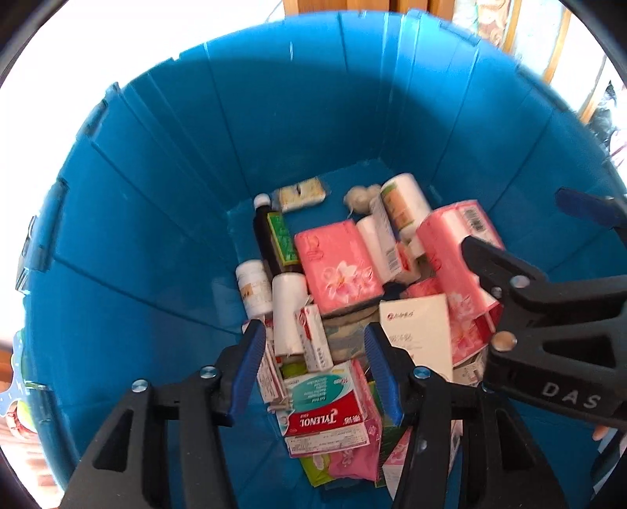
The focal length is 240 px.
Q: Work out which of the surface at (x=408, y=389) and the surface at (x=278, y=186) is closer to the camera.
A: The surface at (x=408, y=389).
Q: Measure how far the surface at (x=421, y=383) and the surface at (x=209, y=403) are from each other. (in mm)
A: 70 millimeters.
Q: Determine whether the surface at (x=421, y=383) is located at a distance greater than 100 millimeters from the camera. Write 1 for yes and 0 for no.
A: 0
